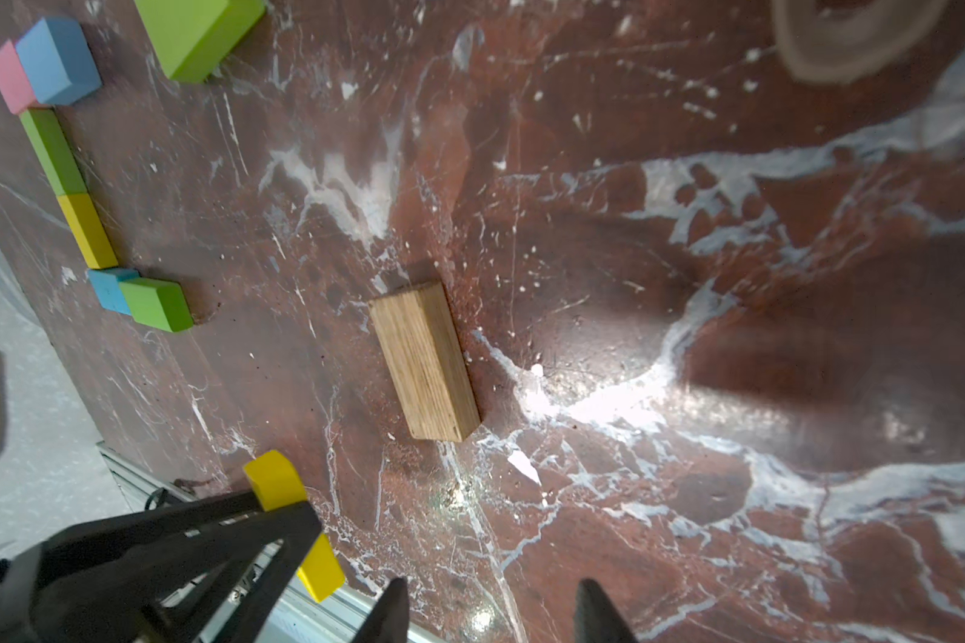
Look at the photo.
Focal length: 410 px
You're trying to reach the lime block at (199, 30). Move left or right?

left

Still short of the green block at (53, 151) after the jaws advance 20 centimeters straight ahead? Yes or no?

Yes.

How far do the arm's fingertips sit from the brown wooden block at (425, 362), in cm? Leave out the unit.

9

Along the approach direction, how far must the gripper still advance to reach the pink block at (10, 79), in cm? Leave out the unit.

25

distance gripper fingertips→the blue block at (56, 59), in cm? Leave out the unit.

34

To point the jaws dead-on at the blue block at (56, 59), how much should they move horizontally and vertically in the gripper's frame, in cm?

24 left; 13 up

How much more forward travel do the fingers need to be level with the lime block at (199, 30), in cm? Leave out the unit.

13

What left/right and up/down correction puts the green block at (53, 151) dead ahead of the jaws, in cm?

31 left; 8 up

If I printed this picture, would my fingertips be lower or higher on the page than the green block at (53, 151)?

Lower.

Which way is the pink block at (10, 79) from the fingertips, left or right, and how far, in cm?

31 left

